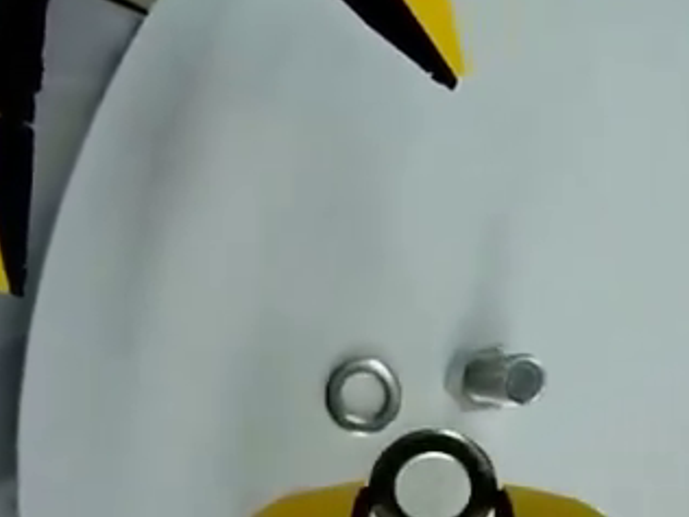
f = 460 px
The surface at column 219, row 206 and the held washer at pixel column 432, row 485: which of them is farther from the lens?
The surface at column 219, row 206.
what is distance between the surface at column 524, row 457 and the held washer at pixel column 432, row 485
No need to be exact. Don't use digits.
Five centimetres.
Does the camera see the surface at column 134, row 217 at a greater distance than the surface at column 190, row 513? Answer yes or no.
Yes.
How far is the surface at column 219, row 206 from the surface at column 190, row 513? No need to be exact. Don't use digits.
Sixteen centimetres.
Give me the depth of the surface at column 134, row 487. No need to be exact. Don't use digits.
Twenty centimetres.
What's the camera's distance to the surface at column 524, row 457? No need to be exact. Don't use digits.
Twenty centimetres.
